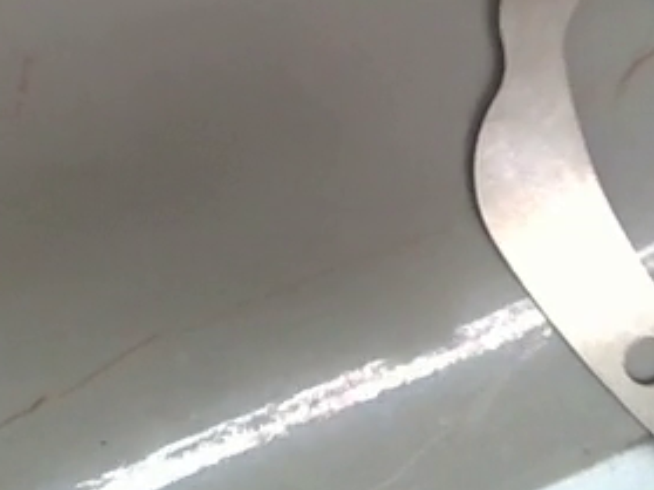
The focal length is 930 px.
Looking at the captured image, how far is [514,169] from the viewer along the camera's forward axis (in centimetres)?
16.9

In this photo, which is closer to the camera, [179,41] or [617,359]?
[179,41]

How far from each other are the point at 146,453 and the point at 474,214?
0.073 metres

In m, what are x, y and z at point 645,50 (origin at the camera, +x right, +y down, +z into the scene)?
(0.056, -0.035, 0.167)

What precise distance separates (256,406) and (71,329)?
0.036 metres

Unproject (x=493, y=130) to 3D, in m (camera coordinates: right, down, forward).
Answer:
(0.029, -0.021, 0.167)

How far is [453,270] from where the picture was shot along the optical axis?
17.1 centimetres

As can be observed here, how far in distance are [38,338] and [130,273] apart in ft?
0.067

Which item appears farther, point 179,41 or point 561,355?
point 561,355

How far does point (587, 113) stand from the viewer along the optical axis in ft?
0.552

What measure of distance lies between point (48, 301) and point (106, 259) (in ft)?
0.043

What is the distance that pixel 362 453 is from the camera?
0.176 m

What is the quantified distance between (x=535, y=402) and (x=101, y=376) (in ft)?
0.259

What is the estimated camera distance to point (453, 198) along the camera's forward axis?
168mm

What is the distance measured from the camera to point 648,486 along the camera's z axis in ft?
0.605

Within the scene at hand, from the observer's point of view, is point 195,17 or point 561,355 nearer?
point 195,17

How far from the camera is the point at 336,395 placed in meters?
0.173

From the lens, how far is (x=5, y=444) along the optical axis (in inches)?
6.57

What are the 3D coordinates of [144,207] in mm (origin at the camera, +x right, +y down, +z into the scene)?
(-32, -7, 162)

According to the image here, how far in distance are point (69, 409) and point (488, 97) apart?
94 millimetres

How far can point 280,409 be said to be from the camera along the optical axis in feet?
0.565
